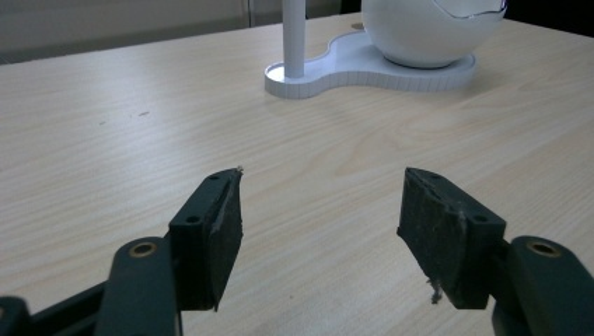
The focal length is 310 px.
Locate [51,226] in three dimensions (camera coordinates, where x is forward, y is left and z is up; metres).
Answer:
(0.166, 0.136, -0.032)

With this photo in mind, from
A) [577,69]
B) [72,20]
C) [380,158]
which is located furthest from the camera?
[72,20]

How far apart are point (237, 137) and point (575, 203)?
0.227 meters

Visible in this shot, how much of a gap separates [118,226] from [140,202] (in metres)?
0.019

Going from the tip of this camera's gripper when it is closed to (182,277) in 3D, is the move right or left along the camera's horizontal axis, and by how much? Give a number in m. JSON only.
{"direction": "left", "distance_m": 0.036}

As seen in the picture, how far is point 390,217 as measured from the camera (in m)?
0.175

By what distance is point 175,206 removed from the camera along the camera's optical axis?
179 mm

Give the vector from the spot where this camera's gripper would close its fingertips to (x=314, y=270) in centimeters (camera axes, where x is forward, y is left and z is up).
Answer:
(3.4, 0.1, -4.3)

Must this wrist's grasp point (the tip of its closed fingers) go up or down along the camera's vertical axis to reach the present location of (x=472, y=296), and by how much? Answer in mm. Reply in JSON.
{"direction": "down", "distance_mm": 23}

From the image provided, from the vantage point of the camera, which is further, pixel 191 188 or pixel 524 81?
pixel 524 81

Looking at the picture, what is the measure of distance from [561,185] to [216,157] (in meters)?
0.232

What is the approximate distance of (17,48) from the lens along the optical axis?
3.892 ft

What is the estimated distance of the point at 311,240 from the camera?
162 millimetres

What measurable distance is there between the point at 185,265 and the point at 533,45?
0.537m

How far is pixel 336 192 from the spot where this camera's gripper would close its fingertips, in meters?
0.079

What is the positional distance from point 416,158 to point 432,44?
12.8cm

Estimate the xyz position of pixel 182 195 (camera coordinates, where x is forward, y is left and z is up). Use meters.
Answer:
(0.186, 0.070, -0.017)

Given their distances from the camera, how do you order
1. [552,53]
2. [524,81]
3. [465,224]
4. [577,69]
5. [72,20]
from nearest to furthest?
[465,224] → [524,81] → [577,69] → [552,53] → [72,20]

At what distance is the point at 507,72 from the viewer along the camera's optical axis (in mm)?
347

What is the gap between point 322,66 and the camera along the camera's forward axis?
1.024 feet

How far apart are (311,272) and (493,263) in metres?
0.092

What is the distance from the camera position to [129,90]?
0.974 feet

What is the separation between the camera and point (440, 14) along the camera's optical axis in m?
0.256

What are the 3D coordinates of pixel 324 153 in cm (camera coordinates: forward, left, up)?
(22.1, -2.0, 1.1)

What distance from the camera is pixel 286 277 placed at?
0.475 ft

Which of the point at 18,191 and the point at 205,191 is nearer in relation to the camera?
the point at 205,191

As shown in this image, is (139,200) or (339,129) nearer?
(139,200)
